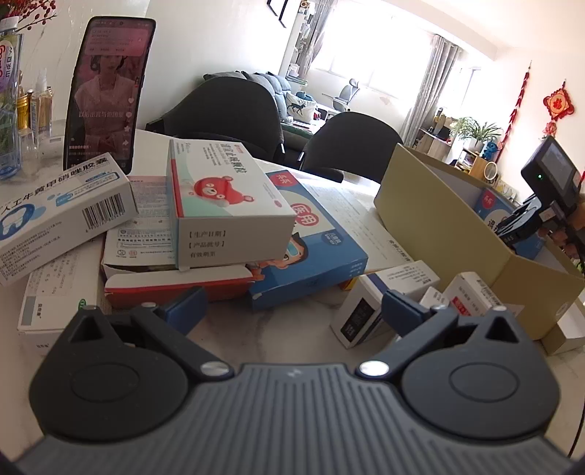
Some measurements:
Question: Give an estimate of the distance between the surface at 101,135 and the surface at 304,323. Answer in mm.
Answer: 252 mm

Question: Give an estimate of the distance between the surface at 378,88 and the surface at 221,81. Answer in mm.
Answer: 4027 mm

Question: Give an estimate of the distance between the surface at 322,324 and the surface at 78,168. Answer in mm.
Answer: 249 mm

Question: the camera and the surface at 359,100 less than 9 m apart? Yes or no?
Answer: yes

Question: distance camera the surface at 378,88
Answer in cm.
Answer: 411.6 cm

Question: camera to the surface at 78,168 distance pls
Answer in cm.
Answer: 17.4 cm

